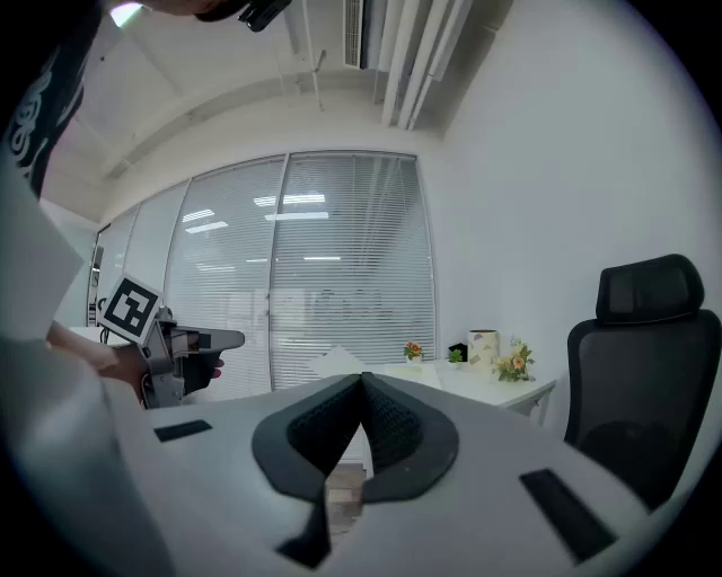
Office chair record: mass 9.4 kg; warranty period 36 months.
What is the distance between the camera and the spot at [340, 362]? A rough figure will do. 722 mm
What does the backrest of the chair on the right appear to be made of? Black mesh fabric
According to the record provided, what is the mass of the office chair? The mass of the office chair is 9.4 kg.
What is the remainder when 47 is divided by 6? The remainder when 47 is divided by 6 is 5.
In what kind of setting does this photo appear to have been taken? An indoor office
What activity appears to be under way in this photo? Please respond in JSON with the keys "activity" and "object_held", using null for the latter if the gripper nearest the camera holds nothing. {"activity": "operating hand-held grippers", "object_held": null}
